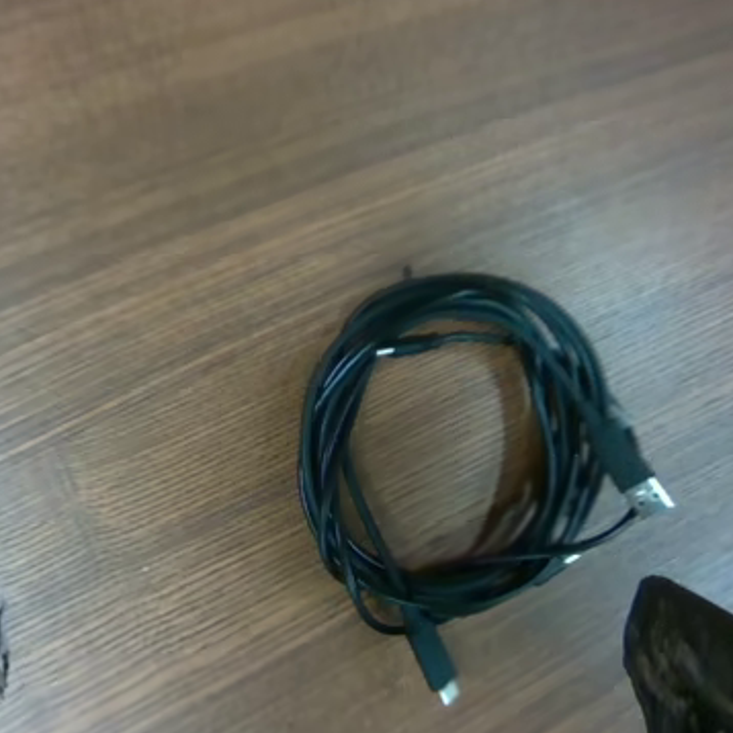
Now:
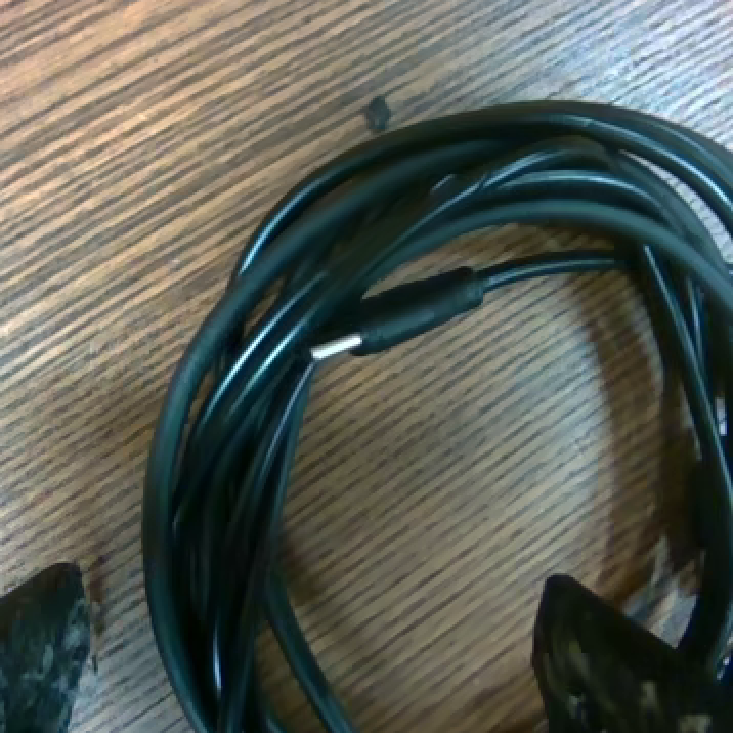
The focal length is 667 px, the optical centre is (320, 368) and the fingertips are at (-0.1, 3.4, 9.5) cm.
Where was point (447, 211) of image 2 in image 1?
[431, 308]
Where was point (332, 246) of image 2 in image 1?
[384, 318]
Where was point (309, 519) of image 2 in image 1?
[363, 435]
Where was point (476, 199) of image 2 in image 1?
[442, 305]
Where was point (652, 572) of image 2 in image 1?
[522, 496]
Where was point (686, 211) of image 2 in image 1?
[534, 324]
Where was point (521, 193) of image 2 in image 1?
[462, 305]
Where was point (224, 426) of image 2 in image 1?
[336, 382]
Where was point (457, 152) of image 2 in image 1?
[437, 288]
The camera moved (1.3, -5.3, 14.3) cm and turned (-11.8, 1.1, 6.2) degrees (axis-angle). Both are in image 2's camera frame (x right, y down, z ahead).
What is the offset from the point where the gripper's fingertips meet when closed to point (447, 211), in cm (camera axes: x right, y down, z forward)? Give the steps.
Match in image 1: (431, 308)
Lens distortion: small
Without the rotation = (431, 308) rotated by (11.8, -1.1, -6.2) degrees = (407, 154)
Parallax in y = 154 - 211 = -57 px
Pixels from centre = 154 - 368 = -214 px
Depth = (focal length * move down - pixels from centre * move ahead) / parallax = (667 * (-5.3) - (-214) * 14.3) / (-57) = (-3535.1 - (-3060.2)) / (-57) = -474.9 / (-57) = 8.3 cm
Right of the camera = (x - centre x) * depth / focal length = (447 - 320) * 8.3 / 667 = 1.6 cm
Down from the camera = (y - centre y) * depth / focal length = (211 - 368) * 8.3 / 667 = -2.0 cm
From the fingertips = (right, down, depth) - fingertips = (1.6, -2.0, 8.3) - (-0.1, 3.4, 9.5) = (1.7, -5.4, -1.2) cm
Would the fingertips close on that exact spot? no
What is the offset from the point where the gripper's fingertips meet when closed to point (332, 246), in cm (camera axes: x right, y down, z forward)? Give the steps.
Match in image 1: (384, 318)
Lens distortion: small
Without the rotation = (384, 318) rotated by (11.8, -1.1, -6.2) degrees = (360, 170)
Parallax in y = 170 - 246 = -76 px
Pixels from centre = 170 - 368 = -198 px
Depth = (focal length * move down - pixels from centre * move ahead) / parallax = (667 * (-5.3) - (-198) * 14.3) / (-76) = (-3535.1 - (-2831.4)) / (-76) = -703.7 / (-76) = 9.3 cm
Right of the camera = (x - centre x) * depth / focal length = (332 - 320) * 9.3 / 667 = 0.2 cm
Down from the camera = (y - centre y) * depth / focal length = (246 - 368) * 9.3 / 667 = -1.7 cm
From the fingertips = (right, down, depth) - fingertips = (0.2, -1.7, 9.3) - (-0.1, 3.4, 9.5) = (0.3, -5.1, -0.2) cm
Would the fingertips close on that exact spot? no
